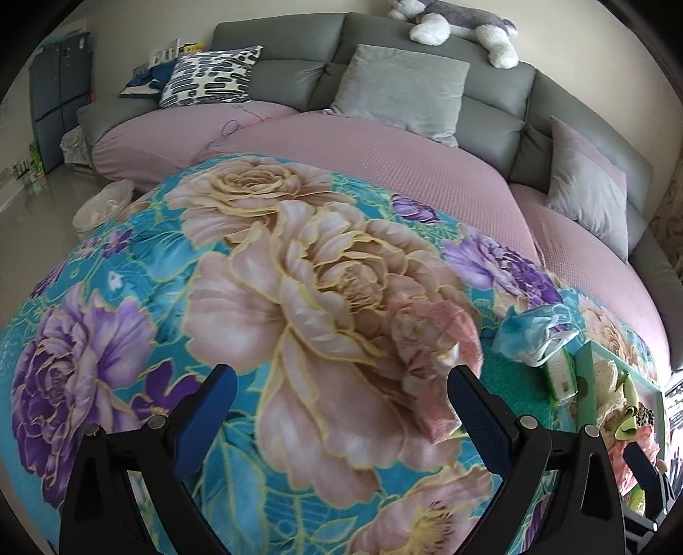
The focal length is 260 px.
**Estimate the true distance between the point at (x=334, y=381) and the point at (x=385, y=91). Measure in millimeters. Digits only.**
794

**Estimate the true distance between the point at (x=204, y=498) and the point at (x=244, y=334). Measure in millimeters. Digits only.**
123

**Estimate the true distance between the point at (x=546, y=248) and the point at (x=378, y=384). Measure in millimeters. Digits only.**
506

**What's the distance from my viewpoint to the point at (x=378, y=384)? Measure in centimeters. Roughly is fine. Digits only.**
18

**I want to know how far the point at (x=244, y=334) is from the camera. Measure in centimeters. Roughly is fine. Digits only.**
18

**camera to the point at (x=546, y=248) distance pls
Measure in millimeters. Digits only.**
426

